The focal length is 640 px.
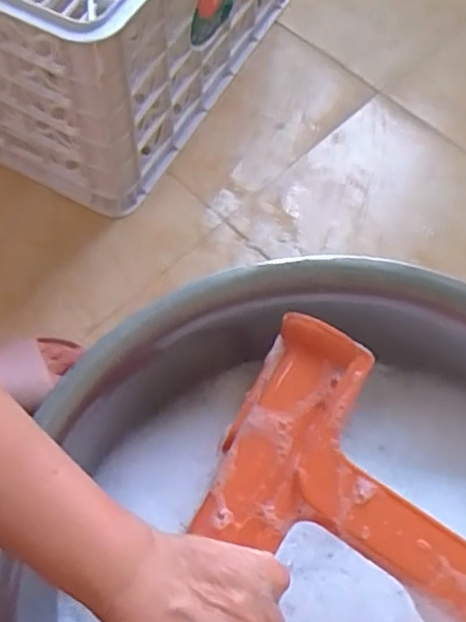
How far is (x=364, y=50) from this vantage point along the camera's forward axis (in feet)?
3.063

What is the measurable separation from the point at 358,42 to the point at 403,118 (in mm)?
160

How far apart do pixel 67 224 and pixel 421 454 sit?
47.1 cm

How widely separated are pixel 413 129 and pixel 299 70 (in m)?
0.177

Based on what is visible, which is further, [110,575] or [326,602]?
[326,602]

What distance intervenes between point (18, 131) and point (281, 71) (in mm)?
376

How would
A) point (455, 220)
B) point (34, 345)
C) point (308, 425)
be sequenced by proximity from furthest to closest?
point (455, 220) → point (34, 345) → point (308, 425)

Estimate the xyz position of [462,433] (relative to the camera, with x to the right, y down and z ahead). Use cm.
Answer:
(21.2, 11.3, 61.1)

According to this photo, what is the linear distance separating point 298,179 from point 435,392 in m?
0.323

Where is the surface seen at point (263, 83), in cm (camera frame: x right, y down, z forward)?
(4.2, -31.5, 88.3)

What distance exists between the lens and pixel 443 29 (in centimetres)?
93.4

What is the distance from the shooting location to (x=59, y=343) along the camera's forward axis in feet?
2.145

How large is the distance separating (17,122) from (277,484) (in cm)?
53.7

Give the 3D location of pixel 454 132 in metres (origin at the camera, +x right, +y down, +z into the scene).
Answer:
(0.288, -0.232, 0.848)

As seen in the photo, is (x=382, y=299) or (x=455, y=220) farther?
(x=455, y=220)

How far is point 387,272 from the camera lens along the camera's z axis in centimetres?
57.6

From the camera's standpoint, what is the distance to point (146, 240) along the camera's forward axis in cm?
76.8

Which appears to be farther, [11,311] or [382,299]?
[11,311]

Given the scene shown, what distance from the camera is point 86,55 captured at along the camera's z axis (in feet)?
1.807

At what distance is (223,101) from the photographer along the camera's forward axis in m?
0.864

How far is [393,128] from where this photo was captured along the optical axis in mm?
852

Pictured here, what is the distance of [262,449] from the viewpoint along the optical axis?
38.3 cm

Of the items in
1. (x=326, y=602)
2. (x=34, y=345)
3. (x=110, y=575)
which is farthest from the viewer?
(x=34, y=345)
